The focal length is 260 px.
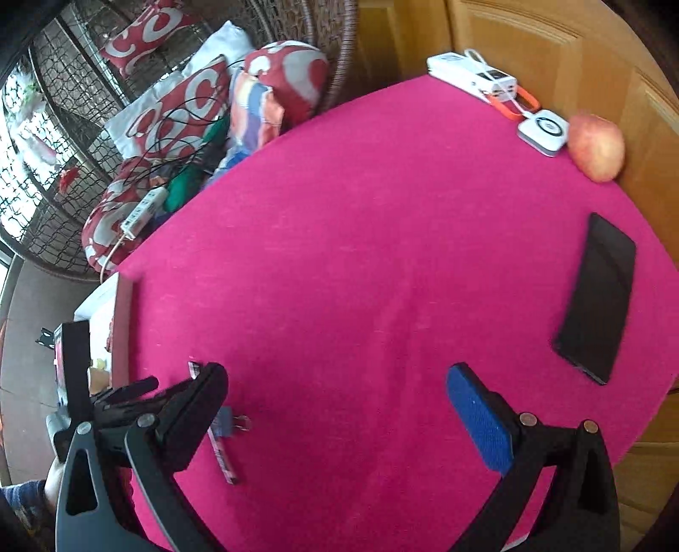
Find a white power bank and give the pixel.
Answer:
(471, 76)

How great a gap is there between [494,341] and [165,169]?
0.815 metres

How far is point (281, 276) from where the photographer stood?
0.267m

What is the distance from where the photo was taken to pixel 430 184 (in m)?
0.251

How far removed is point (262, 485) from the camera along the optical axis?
0.623ft

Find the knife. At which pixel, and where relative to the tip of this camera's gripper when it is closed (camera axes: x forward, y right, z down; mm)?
(223, 454), offset (82, -121, 141)

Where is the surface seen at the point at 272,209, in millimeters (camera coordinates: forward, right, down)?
(309, -82, -96)

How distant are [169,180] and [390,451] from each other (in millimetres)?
617

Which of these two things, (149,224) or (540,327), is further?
(149,224)

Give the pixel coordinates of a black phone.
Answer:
(599, 297)

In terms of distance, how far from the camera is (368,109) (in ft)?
1.096

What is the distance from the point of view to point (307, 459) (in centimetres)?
19.0

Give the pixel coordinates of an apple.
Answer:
[596, 146]

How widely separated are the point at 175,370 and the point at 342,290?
23.3 centimetres

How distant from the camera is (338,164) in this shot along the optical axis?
0.304 m

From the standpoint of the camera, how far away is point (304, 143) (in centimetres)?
34.3

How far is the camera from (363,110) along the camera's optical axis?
33.7 cm

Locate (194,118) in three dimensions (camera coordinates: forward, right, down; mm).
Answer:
(557, -419, -488)

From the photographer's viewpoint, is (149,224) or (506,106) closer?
(506,106)

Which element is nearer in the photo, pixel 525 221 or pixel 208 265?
pixel 525 221

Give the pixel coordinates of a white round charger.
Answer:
[542, 131]

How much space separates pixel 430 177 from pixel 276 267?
195mm
